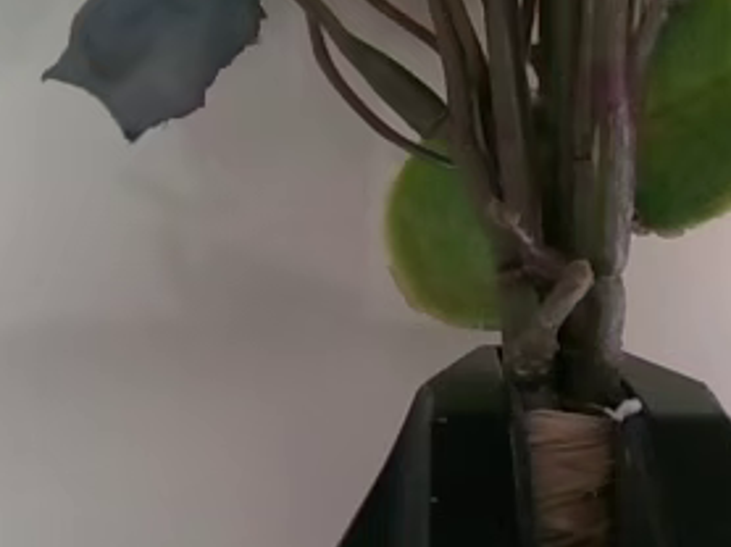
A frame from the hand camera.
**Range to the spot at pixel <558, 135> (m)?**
0.087 metres.

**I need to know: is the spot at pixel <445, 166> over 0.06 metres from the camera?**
Yes.

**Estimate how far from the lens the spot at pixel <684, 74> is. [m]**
0.104 metres.

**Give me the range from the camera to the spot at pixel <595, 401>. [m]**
0.089 metres.

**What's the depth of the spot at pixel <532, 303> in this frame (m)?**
0.089 metres.

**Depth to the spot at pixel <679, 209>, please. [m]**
0.107 metres.

